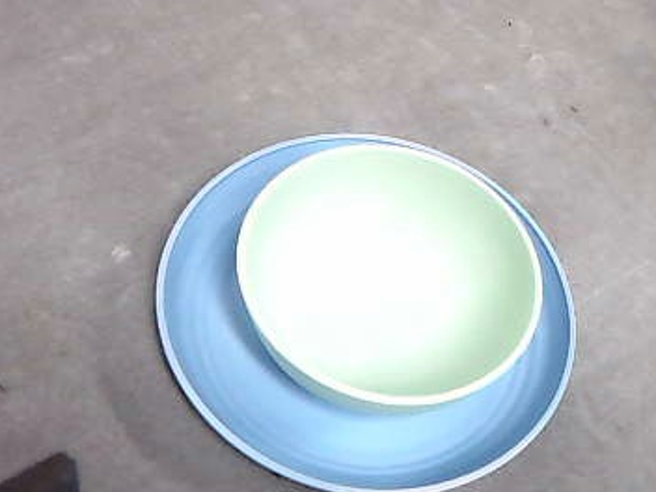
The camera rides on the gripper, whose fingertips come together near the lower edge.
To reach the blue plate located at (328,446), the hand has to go left.
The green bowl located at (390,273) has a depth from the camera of 43.2 cm.
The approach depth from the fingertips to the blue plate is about 21.8 cm.
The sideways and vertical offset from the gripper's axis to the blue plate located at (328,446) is 3.0 cm to the left and 13.3 cm down.
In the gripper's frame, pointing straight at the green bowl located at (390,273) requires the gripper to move down.
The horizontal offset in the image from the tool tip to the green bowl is 0.3 cm to the left.
